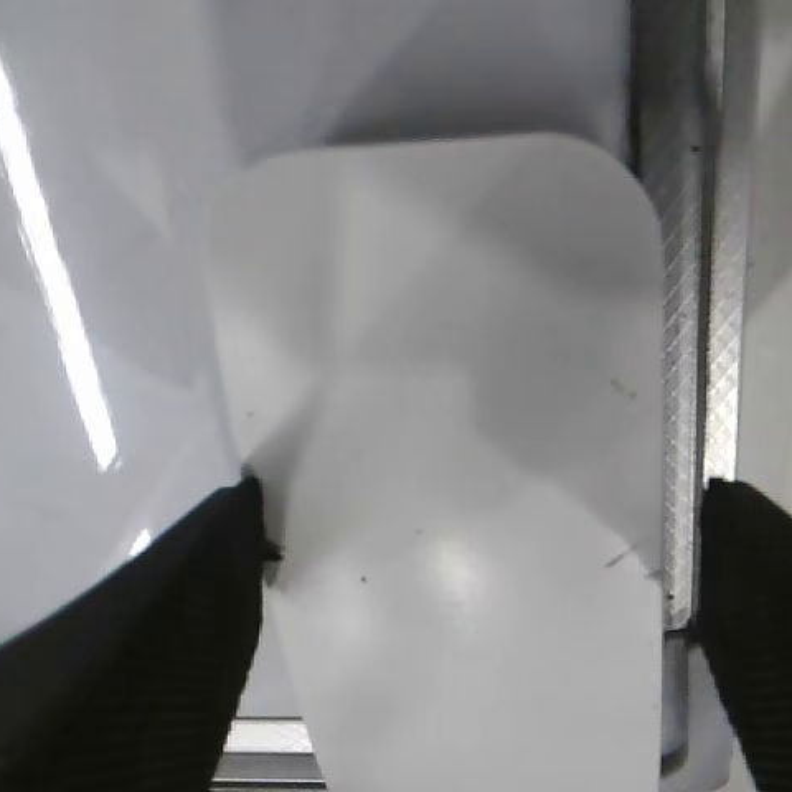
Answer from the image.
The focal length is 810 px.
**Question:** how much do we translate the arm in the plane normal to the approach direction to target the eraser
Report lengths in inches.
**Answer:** 0.2 in to the left; 0.6 in up.

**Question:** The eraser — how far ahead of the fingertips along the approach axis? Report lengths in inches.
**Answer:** Around 0.3 in.

